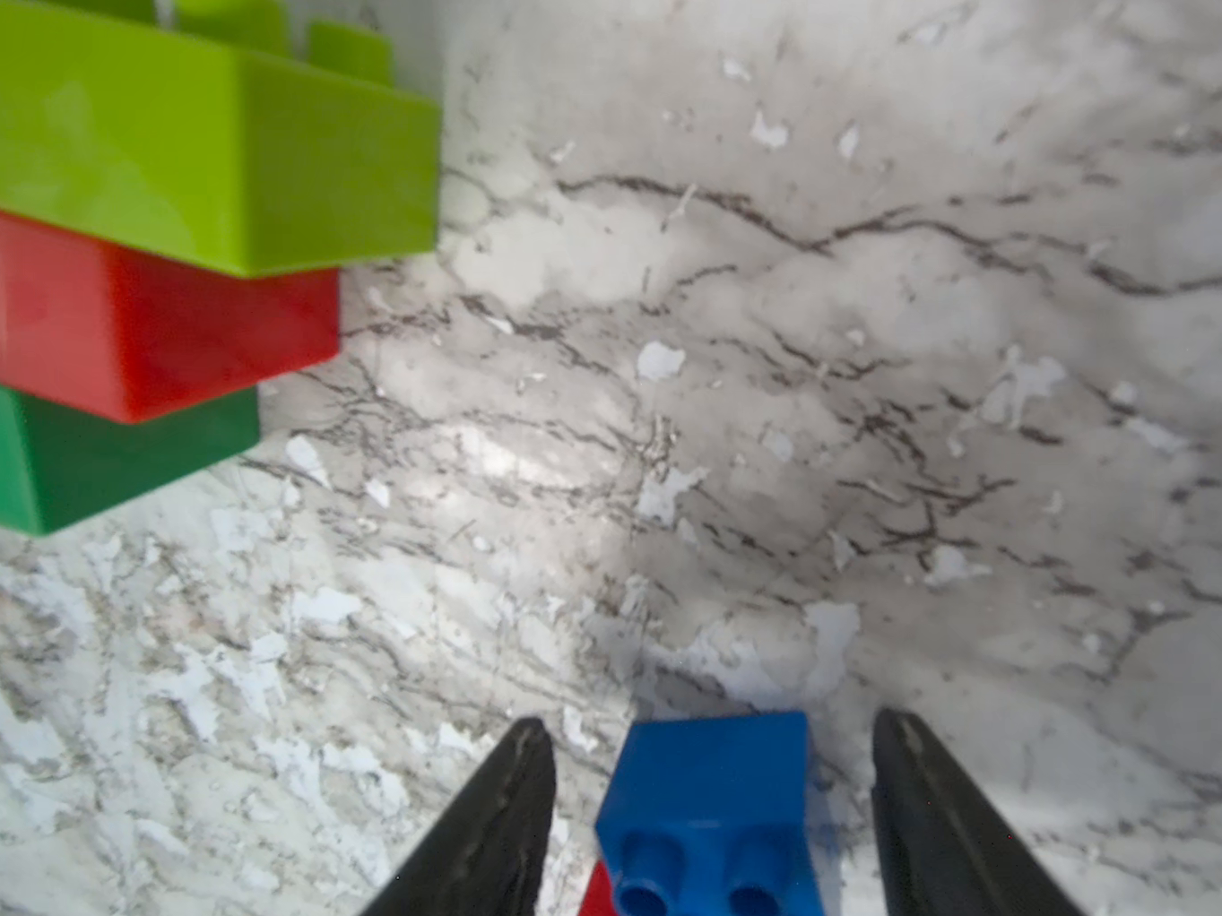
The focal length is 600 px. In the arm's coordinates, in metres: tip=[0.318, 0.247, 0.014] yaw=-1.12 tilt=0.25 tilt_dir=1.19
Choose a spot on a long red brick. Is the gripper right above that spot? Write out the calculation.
Long red brick: at (66, 308)
Where the gripper would land: (711, 720)
Offset right in the image ≈ -0.064 m
Offset up in the image ≈ 0.067 m
Image right, in the arm's axes = (cos(yaw), sin(yaw)) = (cos(-1.12), sin(-1.12)) = (0.436, -0.900)
Image up, in the arm's axes = (-sin(yaw), cos(yaw)) = (0.900, 0.436)
Move = offset right * image right + offset up * image up = -0.064 * (0.436, -0.900) + 0.067 * (0.900, 0.436) = (0.032, 0.087) m
Target = tip + move = (0.318, 0.247) + (0.032, 0.087) = (0.350, 0.334) m
Length of the move = sqrt(0.032^2 + 0.087^2) = 0.093 m
Lined up (within 0.02 m)? 0.093 >= 0.02, so no
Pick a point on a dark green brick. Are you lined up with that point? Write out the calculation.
Dark green brick: at (21, 447)
Where the gripper would land: (711, 720)
Offset right in the image ≈ -0.078 m
Offset up in the image ≈ 0.051 m
Image right, in the arm's axes = (cos(yaw), sin(yaw)) = (cos(-1.12), sin(-1.12)) = (0.436, -0.900)
Image up, in the arm's axes = (-sin(yaw), cos(yaw)) = (0.900, 0.436)
Move = offset right * image right + offset up * image up = -0.078 * (0.436, -0.900) + 0.051 * (0.900, 0.436) = (0.012, 0.092) m
Target = tip + move = (0.318, 0.247) + (0.012, 0.092) = (0.330, 0.339) m
Length of the move = sqrt(0.012^2 + 0.092^2) = 0.093 m
Lined up (within 0.02 m)? 0.093 >= 0.02, so no
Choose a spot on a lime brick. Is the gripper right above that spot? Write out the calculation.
Lime brick: at (189, 140)
Where the gripper would land: (711, 720)
Offset right in the image ≈ -0.045 m
Offset up in the image ≈ 0.082 m
Image right, in the arm's axes = (cos(yaw), sin(yaw)) = (cos(-1.12), sin(-1.12)) = (0.436, -0.900)
Image up, in the arm's axes = (-sin(yaw), cos(yaw)) = (0.900, 0.436)
Move = offset right * image right + offset up * image up = -0.045 * (0.436, -0.900) + 0.082 * (0.900, 0.436) = (0.054, 0.076) m
Target = tip + move = (0.318, 0.247) + (0.054, 0.076) = (0.372, 0.323) m
Length of the move = sqrt(0.054^2 + 0.076^2) = 0.093 m
Lined up (within 0.02 m)? 0.093 >= 0.02, so no
